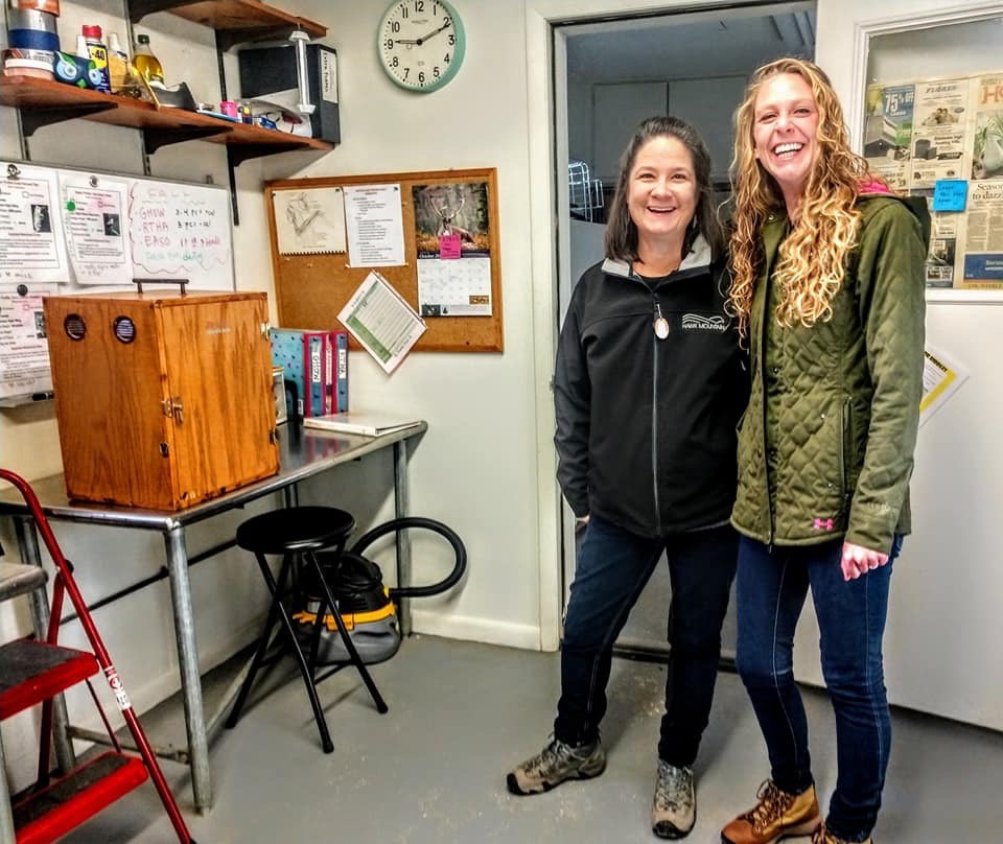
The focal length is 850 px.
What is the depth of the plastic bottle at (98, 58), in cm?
204.1
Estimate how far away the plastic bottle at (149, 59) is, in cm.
222.9
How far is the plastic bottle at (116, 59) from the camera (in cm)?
211.5
